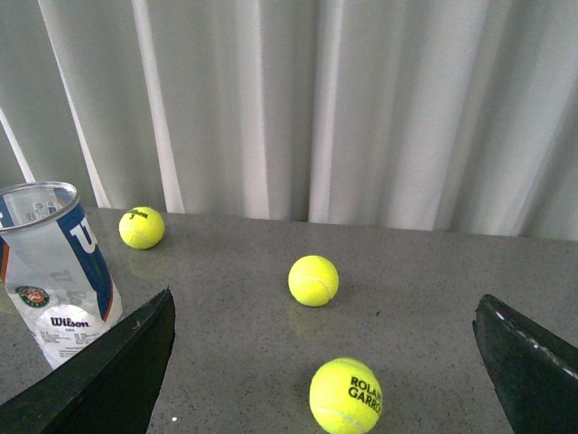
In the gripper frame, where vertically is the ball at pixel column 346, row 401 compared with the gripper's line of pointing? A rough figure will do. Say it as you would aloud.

Twenty-two centimetres down.

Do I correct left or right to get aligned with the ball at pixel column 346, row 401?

Right.

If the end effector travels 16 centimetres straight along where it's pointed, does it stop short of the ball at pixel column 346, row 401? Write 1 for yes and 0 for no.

0

